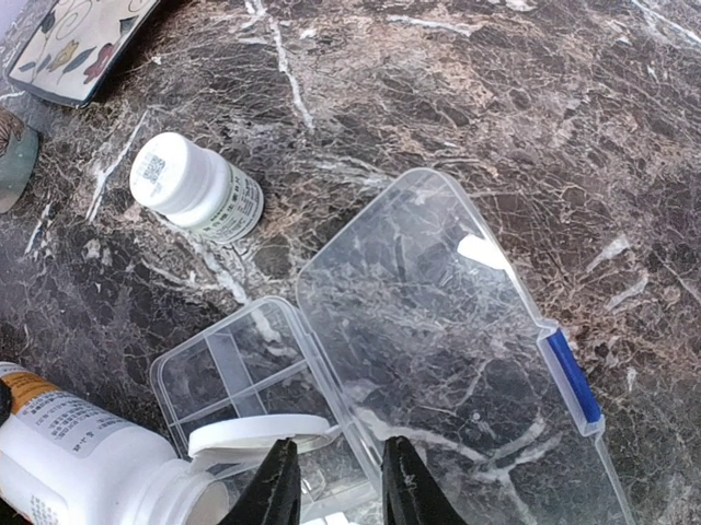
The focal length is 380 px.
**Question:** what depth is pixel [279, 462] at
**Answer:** 7.8 centimeters

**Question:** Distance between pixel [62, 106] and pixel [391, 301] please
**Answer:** 27.5 centimeters

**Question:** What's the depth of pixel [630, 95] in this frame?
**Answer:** 12.2 centimeters

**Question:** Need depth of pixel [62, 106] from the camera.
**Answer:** 21.3 centimeters

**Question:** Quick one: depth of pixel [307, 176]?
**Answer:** 14.9 centimeters

